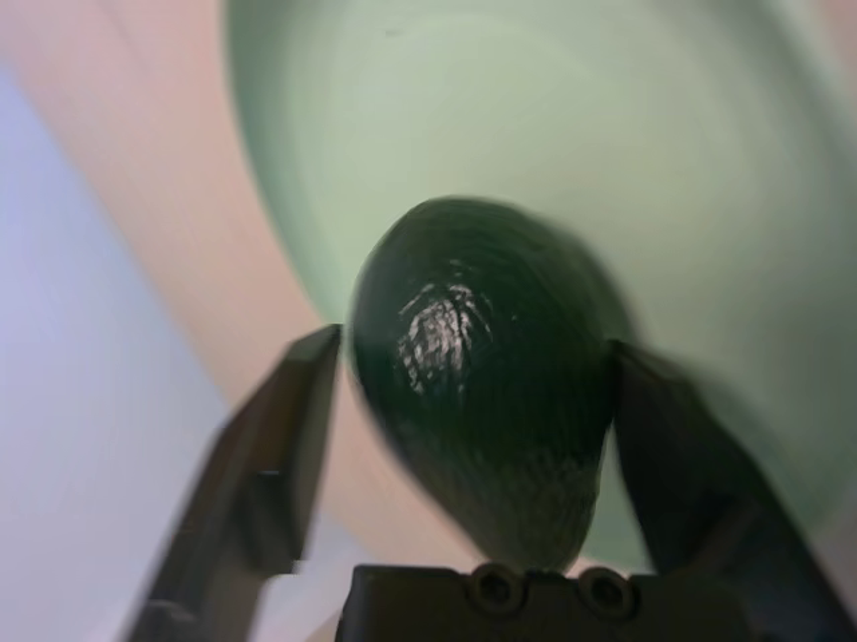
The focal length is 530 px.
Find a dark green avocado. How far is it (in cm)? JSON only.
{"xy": [486, 317], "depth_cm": 10.4}
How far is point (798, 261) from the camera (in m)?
0.093
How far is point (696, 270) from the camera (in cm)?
10.8
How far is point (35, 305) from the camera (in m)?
0.447
